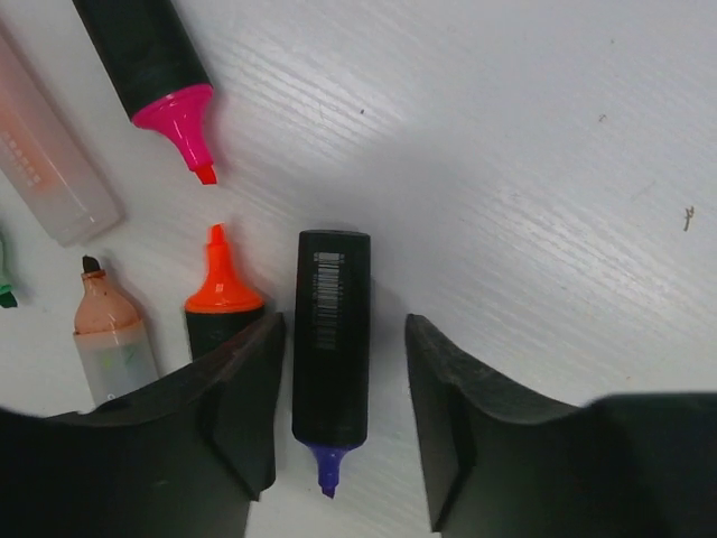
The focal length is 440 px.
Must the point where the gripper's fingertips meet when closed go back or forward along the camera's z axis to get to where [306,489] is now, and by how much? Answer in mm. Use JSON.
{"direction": "forward", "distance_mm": 21}

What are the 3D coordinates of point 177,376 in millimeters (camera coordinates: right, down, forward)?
(-39, 21, 92)

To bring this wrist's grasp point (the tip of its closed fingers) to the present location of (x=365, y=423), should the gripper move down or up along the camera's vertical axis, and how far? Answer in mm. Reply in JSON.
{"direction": "down", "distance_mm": 36}

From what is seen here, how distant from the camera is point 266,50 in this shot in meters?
0.14

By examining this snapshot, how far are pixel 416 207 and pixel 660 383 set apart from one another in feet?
0.36

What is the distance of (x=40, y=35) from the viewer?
13.5 cm

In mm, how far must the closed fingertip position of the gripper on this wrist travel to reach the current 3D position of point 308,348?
15

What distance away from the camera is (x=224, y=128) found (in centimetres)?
14.0

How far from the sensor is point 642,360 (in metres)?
0.15

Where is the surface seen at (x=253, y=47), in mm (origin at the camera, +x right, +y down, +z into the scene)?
(-33, -71, 135)

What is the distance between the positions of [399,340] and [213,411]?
0.09 meters

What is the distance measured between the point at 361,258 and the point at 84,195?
9.2 centimetres

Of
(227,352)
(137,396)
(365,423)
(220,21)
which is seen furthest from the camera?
(365,423)

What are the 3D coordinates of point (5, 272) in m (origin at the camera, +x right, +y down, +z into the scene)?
(-0.124, -0.001, 0.151)

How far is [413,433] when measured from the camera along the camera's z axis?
16.4 cm

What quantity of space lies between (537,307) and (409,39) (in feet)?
0.32

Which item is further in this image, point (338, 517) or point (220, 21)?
point (338, 517)

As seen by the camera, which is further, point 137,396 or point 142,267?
point 142,267

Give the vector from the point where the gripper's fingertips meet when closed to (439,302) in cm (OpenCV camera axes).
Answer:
(3.3, -0.7, 0.3)

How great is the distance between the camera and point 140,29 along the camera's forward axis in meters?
0.12

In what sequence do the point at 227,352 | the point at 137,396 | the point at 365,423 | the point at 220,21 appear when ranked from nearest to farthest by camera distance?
the point at 137,396 < the point at 227,352 < the point at 220,21 < the point at 365,423

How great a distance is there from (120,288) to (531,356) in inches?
5.82

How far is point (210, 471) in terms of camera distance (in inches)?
3.08

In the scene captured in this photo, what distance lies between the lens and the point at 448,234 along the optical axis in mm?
147

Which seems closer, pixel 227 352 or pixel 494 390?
pixel 494 390

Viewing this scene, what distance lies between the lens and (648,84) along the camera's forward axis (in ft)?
0.44

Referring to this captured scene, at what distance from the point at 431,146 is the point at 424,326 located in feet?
0.19
